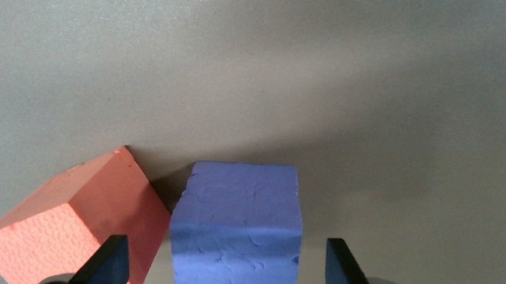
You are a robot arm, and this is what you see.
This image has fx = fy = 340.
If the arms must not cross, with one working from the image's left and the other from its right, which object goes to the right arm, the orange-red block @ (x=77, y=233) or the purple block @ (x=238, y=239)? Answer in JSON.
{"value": "the purple block"}

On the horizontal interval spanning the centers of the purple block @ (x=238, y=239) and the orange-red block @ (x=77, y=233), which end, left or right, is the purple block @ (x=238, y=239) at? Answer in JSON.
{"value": "right"}

